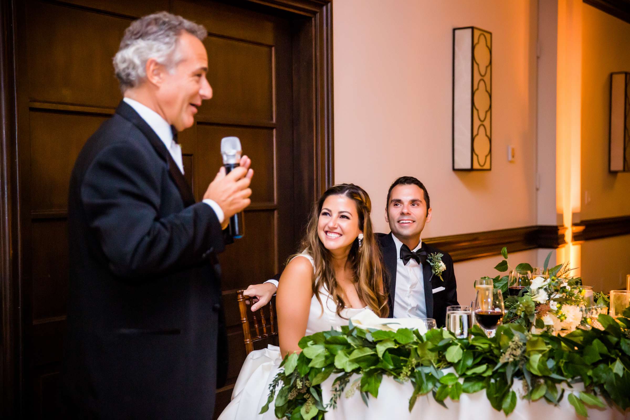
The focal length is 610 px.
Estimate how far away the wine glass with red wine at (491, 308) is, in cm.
189.6
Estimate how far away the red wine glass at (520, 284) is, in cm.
235.7
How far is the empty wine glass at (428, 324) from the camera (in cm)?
188.0
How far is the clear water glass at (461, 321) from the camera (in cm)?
179.7
